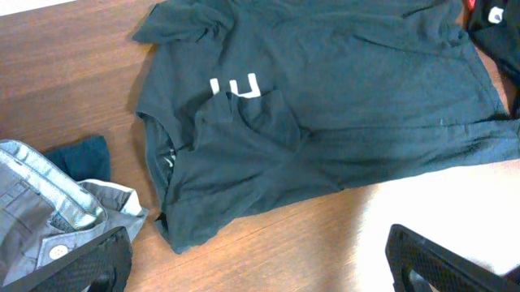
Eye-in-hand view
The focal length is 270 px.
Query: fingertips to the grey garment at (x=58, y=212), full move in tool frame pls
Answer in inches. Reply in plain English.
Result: The TCP reaches the grey garment at (x=58, y=212) after a tool-frame translation of 9.4 inches to the left, 5.2 inches down and 6.7 inches forward.
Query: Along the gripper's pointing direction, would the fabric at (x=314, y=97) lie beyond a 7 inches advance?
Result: Yep.
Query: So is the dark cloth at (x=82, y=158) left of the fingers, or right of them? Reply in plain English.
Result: With respect to the fingers, the dark cloth at (x=82, y=158) is located on the left.
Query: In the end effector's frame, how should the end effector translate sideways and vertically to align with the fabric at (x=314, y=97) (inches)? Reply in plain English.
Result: To line the gripper up with the fabric at (x=314, y=97) in its own frame, it should move 3.8 inches to the right and 2.2 inches down.
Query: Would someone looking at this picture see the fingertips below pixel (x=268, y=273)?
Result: Nope.
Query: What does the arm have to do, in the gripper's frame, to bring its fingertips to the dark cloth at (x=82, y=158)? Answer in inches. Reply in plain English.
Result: In the tool frame, the offset from the fingertips to the dark cloth at (x=82, y=158) is 10.3 inches to the left, 4.4 inches down and 10.4 inches forward.
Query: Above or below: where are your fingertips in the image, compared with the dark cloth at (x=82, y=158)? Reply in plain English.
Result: In the image, the fingertips are below the dark cloth at (x=82, y=158).
